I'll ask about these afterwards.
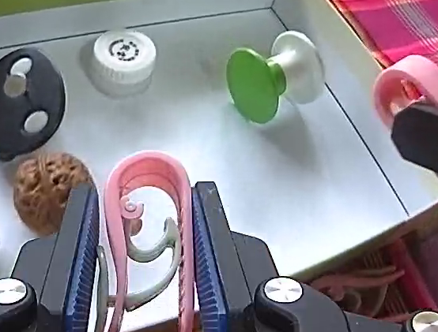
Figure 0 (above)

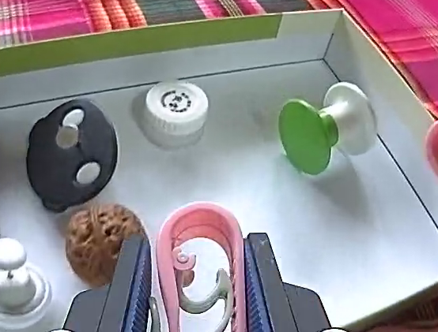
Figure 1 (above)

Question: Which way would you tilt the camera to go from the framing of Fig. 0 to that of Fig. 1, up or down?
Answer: up

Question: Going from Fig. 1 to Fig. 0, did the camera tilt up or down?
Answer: down

